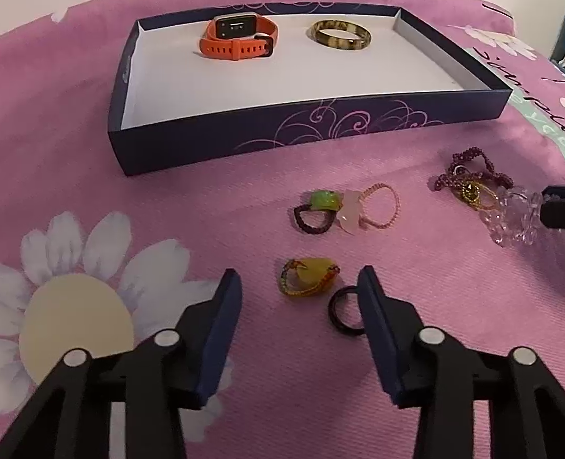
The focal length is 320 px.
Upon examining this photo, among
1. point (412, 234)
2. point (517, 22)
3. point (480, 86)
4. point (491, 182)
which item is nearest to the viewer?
point (412, 234)

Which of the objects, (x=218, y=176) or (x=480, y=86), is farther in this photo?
(x=480, y=86)

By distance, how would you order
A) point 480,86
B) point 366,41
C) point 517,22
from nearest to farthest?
point 480,86
point 366,41
point 517,22

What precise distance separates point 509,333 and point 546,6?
846 mm

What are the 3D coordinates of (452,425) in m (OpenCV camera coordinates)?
(0.034, 0.042, 0.051)

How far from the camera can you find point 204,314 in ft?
0.31

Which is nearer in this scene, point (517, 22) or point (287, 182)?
point (287, 182)

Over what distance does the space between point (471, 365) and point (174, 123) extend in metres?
0.16

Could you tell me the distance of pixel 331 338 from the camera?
0.12 meters

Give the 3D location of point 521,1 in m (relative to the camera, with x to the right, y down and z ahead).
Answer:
(0.521, -0.481, 0.419)

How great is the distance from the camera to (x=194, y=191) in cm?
16.5

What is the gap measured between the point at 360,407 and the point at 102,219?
0.15 metres

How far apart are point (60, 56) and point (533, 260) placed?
483 mm

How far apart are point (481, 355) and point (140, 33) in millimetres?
339

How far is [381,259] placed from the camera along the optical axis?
147 mm

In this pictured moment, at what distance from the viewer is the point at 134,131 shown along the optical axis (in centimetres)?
14.5

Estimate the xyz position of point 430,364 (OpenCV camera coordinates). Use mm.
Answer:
(37, 36, 72)

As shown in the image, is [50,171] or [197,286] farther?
[50,171]

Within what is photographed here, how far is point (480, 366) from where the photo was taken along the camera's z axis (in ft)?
0.23

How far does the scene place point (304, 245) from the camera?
15.0cm

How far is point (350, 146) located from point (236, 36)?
176mm

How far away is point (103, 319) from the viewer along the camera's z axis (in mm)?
122

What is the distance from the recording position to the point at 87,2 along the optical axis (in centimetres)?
25.9
